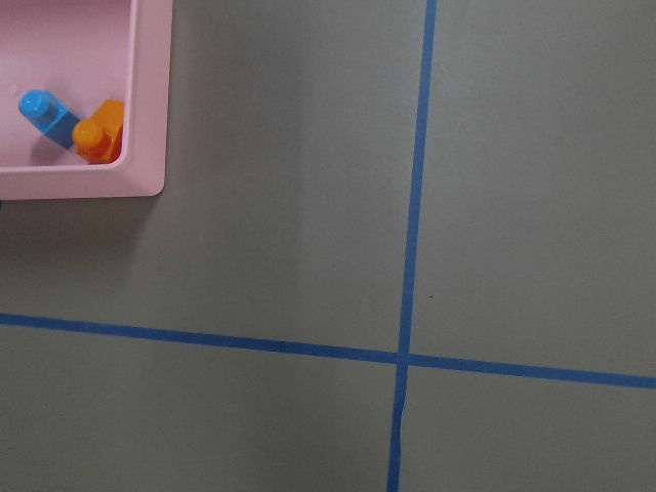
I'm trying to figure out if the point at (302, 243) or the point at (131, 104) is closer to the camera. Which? the point at (131, 104)
